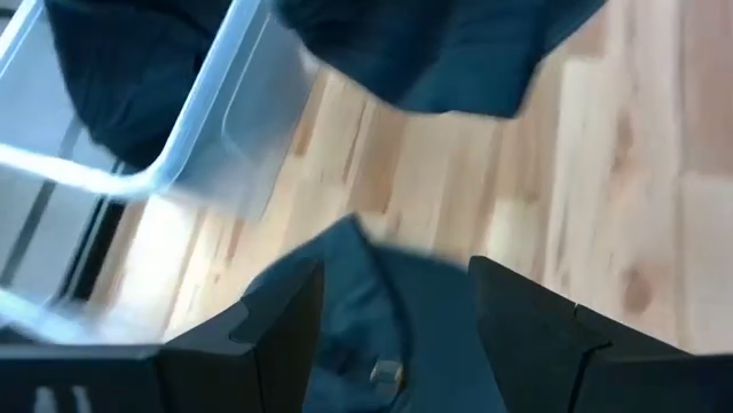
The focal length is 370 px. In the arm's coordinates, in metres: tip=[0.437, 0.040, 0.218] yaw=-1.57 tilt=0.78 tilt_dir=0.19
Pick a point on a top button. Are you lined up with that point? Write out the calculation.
Top button: pixel (387, 369)
Where the gripper would land if it went straight down: (431, 335)
Gap right in the picture: about -0.032 m
Gap up in the picture: about -0.024 m
Picture right, in the arm's axes = (cos(yaw), sin(yaw)) = (cos(-1.57), sin(-1.57)) = (0.001, -1.000)
Picture up, in the arm's axes = (-sin(yaw), cos(yaw)) = (1.000, 0.001)
Move = gap right * picture right + gap up * picture up = -0.032 * (0.001, -1.000) + (-0.024) * (1.000, 0.001) = (-0.024, 0.032) m
New position = tip + move = (0.437, 0.040) + (-0.024, 0.032) = (0.413, 0.072) m
Distance to move = sqrt((-0.024)^2 + 0.032^2) = 0.040 m
Lined up (within 0.02 m)? 0.040 >= 0.02, so no
